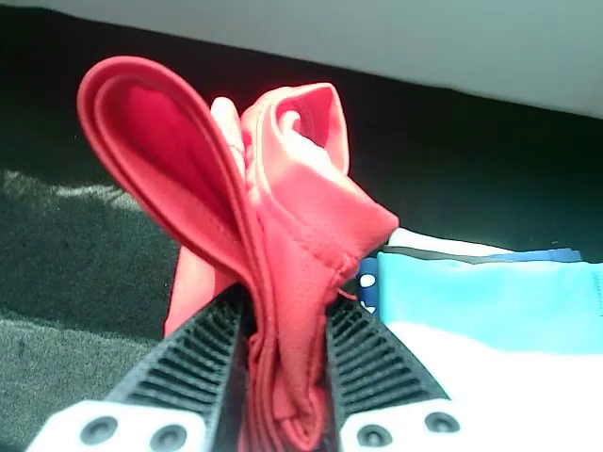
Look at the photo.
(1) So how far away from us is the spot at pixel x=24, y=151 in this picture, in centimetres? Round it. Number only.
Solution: 39
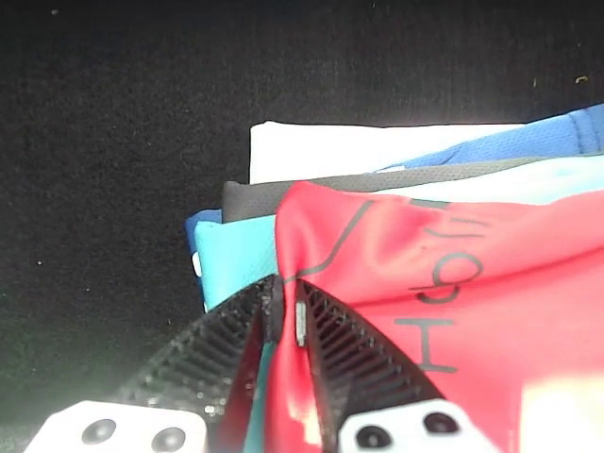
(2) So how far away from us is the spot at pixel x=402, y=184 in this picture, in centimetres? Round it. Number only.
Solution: 15
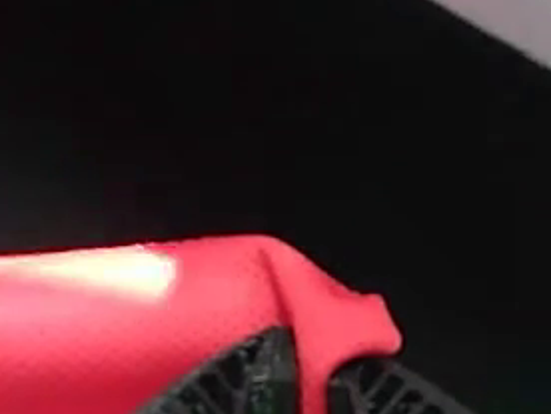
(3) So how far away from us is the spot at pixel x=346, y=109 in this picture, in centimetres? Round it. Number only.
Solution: 25
